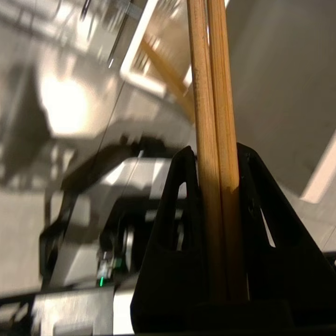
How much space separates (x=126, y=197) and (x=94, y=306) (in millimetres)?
311

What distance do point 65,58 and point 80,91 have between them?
0.092 m

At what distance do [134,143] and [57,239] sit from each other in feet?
1.159

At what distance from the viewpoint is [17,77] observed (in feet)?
2.668

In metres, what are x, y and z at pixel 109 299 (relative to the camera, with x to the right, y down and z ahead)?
(-0.086, 0.197, 0.459)

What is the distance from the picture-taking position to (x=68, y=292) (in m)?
0.446

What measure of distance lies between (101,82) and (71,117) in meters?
0.131

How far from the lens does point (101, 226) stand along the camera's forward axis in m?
0.742

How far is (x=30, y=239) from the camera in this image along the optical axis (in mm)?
956

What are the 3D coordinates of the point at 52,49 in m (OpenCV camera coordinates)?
(-0.297, -0.305, 0.810)

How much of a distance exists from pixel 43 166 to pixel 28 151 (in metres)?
0.057

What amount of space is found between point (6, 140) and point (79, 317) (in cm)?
58.7

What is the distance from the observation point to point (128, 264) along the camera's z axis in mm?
837

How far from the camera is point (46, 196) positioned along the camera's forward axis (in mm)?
928

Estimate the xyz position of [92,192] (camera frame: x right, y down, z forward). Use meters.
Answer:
(-0.172, 0.058, 0.715)

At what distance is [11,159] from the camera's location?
87.0cm

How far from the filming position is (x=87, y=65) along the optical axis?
0.846 meters

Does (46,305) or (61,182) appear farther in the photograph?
(61,182)

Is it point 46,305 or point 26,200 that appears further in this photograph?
point 26,200

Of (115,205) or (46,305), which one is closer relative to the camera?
(46,305)

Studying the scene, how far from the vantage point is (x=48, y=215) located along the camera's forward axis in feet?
3.106
